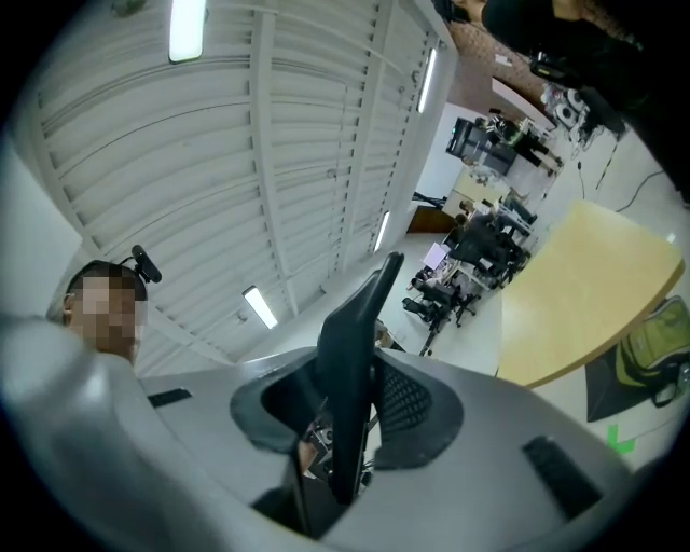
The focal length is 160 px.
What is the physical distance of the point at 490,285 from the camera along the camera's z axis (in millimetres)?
2180

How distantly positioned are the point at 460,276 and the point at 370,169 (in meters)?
2.585

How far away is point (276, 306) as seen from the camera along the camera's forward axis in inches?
125.56

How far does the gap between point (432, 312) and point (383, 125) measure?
390.7 cm

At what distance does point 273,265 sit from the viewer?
2468 mm

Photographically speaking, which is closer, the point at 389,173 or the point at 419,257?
the point at 389,173

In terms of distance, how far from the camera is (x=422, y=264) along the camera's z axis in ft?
16.977

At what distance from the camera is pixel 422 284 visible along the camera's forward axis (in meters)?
2.793

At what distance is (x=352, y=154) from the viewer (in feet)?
7.313

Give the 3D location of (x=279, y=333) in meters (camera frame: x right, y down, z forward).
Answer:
(-1.479, 1.360, 3.378)

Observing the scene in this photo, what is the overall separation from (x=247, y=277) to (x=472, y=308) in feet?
12.525

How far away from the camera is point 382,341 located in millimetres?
2516

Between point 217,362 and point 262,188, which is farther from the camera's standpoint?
point 217,362

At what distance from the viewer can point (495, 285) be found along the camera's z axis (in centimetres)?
208.6

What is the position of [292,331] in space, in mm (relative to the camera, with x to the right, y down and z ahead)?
(-1192, 1314, 3441)

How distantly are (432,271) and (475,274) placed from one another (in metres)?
1.314

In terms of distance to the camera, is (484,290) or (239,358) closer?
(484,290)

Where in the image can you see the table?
(589, 312)
